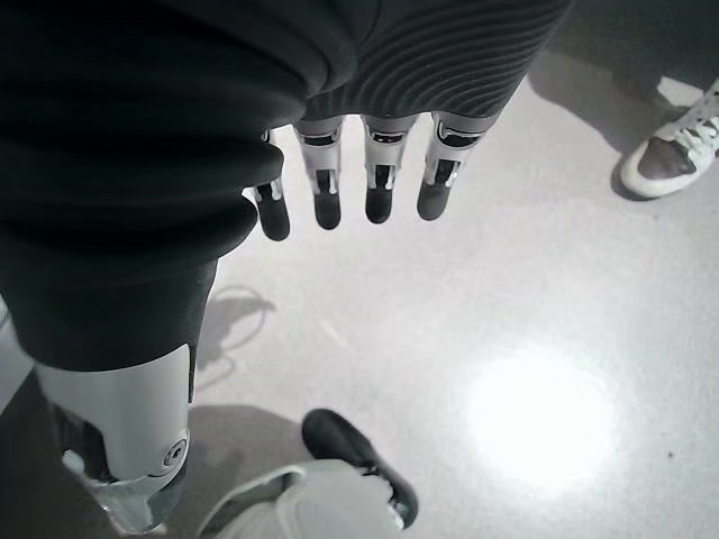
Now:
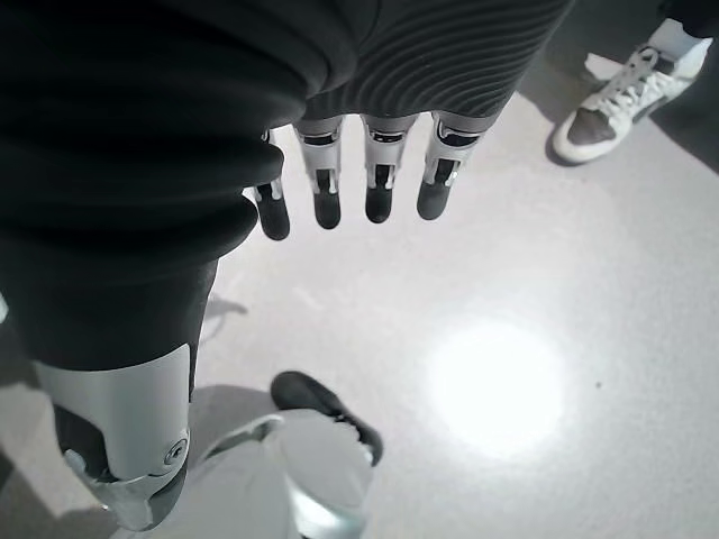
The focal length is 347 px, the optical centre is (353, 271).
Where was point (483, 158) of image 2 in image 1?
[539, 188]
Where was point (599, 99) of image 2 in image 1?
[676, 129]
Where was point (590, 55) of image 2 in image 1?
[664, 79]
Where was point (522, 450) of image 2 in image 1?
[577, 524]
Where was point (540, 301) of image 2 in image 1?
[603, 352]
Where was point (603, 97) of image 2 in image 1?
[681, 126]
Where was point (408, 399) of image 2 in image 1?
[447, 451]
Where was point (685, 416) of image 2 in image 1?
out of view
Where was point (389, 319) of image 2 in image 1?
[429, 360]
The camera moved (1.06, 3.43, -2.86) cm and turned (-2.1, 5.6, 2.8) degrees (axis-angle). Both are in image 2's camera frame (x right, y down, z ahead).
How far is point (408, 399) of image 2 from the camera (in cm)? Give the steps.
Same point in image 1: (447, 451)
Lens distortion: small
Corrected for the turn = (447, 451) rotated by (2.1, -5.6, -2.8) degrees = (418, 428)
Parallax in y = 428 - 399 = 29 px
Pixels from centre = 428 - 271 = 157 px
Depth = (focal length · move down - pixels from centre · move ahead) / parallax = (347 · 3.43 - 157 · (-2.86)) / 29 = (1190.21 - (-449.02)) / 29 = 1639.23 / 29 = 56.5 cm
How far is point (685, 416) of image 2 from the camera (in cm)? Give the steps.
Same point in image 1: out of view, so can't triangulate
Estimated depth ≈ 55.0 cm
